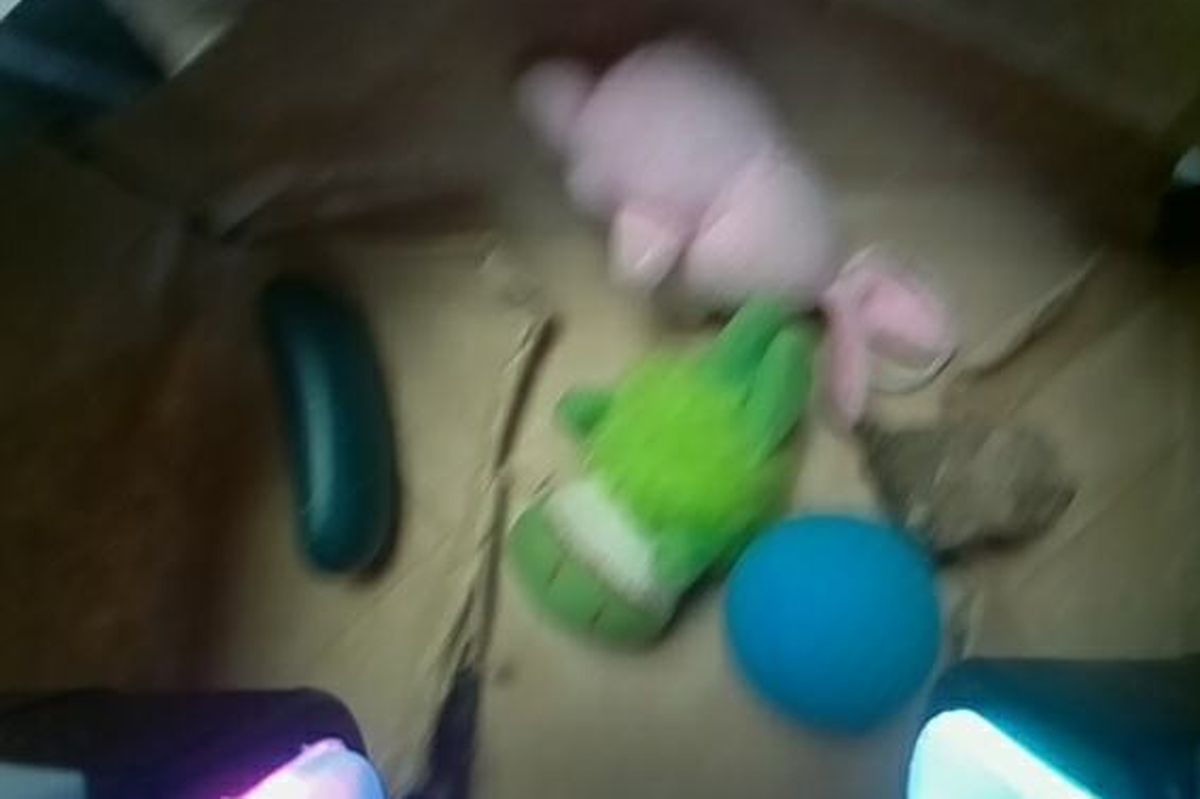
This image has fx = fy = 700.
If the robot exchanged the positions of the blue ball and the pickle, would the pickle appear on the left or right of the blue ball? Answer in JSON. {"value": "right"}
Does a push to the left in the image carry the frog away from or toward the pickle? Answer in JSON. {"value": "toward"}
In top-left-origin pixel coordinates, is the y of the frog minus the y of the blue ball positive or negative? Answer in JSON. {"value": "negative"}
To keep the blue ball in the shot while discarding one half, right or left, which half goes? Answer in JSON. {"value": "left"}
